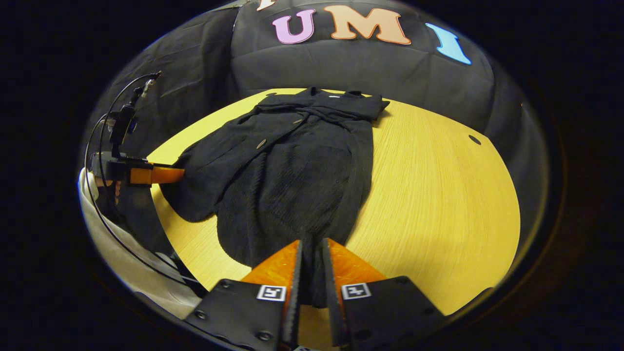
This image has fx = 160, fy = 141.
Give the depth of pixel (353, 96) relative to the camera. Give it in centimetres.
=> About 39.6 centimetres.
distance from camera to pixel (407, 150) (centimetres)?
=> Approximately 25.0 centimetres.
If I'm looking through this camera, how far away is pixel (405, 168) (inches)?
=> I'd say 8.6 inches.
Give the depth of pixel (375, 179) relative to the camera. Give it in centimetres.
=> It's roughly 20.9 centimetres from the lens.
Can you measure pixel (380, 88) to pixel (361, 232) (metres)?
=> It's about 0.651 metres.
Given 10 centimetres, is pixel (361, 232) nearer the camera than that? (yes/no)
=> No.
